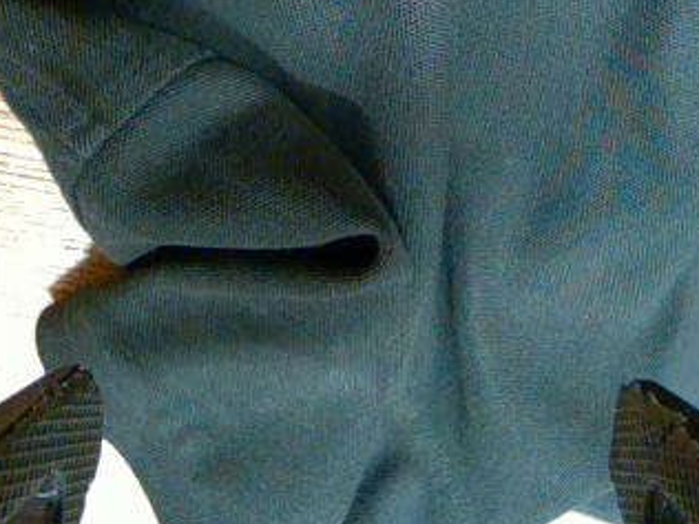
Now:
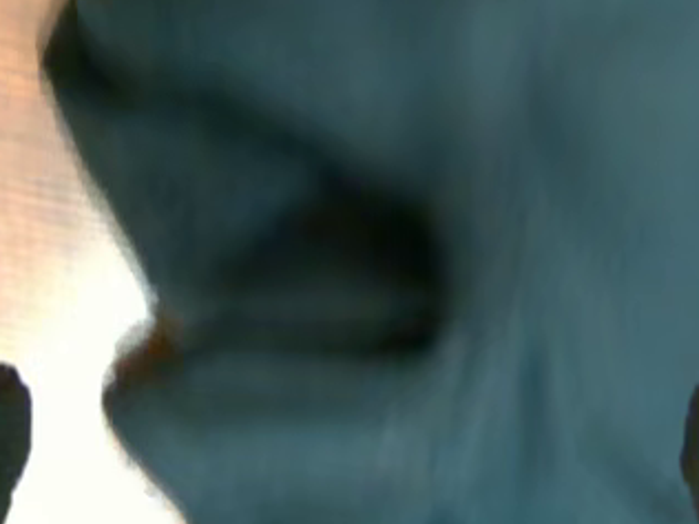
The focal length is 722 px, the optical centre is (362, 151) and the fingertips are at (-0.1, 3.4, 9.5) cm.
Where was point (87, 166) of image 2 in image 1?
[7, 98]
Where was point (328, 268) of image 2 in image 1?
[258, 196]
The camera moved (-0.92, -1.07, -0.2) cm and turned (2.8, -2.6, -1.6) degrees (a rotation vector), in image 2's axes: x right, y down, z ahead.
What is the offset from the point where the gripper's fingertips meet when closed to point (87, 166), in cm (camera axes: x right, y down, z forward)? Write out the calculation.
Same point in image 1: (7, 98)
Lens distortion: small
Corrected for the turn = (7, 98) rotated by (-2.8, 2.6, 1.6) degrees = (49, 125)
Disparity in y = 125 - 166 = -41 px
Pixels from centre = 125 - 151 = -26 px
Depth = (focal length * move down - pixels from centre * move ahead) / disparity = (722 * (-1.07) - (-26) * (-0.2)) / (-41) = (-772.54 - 5.2) / (-41) = -777.74 / (-41) = 19.0 cm
Right of the camera = (x - centre x) * depth / focal length = (87 - 362) * 19.0 / 722 = -7.2 cm
Down from the camera = (y - centre y) * depth / focal length = (166 - 151) * 19.0 / 722 = 0.4 cm
From the fingertips = (right, down, depth) - fingertips = (-7.2, 0.4, 19.0) - (-0.1, 3.4, 9.5) = (-7.1, -3.0, 9.5) cm
Would the fingertips close on that exact spot? no
